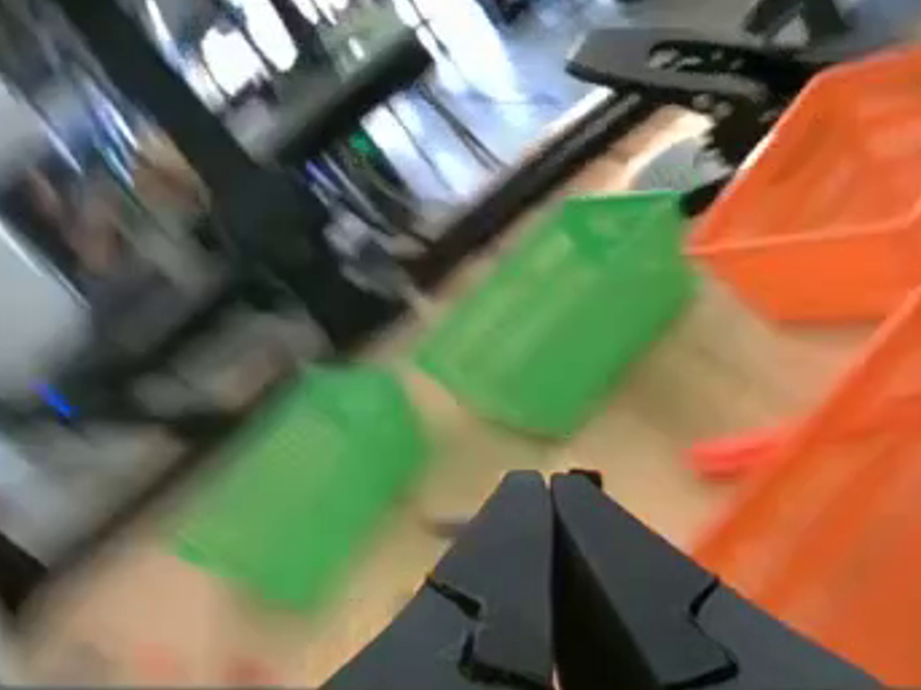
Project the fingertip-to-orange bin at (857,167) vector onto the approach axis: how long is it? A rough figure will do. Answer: 371 mm.
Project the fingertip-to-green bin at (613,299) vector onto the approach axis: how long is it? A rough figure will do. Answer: 332 mm.
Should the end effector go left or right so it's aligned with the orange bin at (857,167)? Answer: Right.
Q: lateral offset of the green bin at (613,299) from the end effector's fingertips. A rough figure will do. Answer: Right 61 mm.
